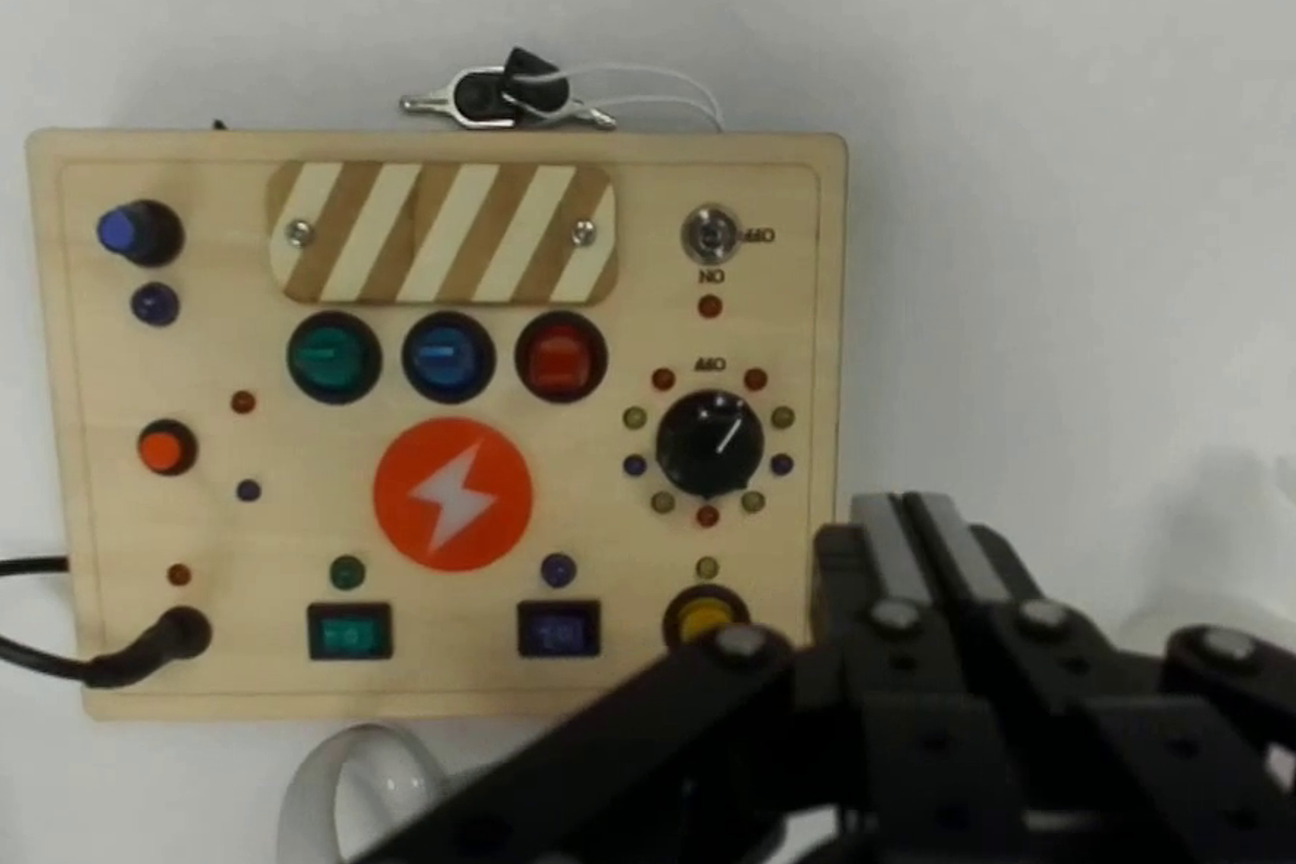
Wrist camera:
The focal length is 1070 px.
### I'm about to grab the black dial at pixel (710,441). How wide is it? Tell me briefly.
Width-wise, the black dial at pixel (710,441) comes in at 1.0 inches.

